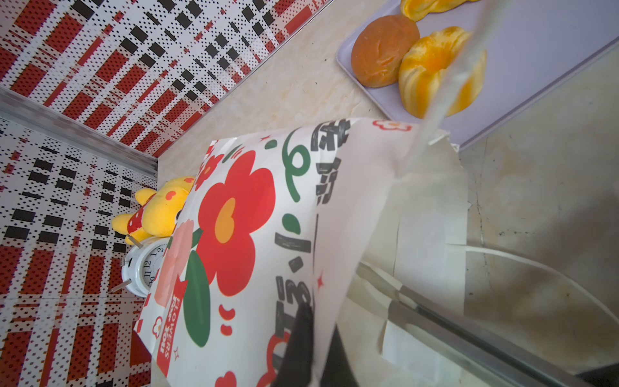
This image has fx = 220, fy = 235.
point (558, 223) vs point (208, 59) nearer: point (558, 223)
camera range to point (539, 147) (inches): 8
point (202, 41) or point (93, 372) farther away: point (202, 41)
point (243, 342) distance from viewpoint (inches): 5
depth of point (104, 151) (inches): 20
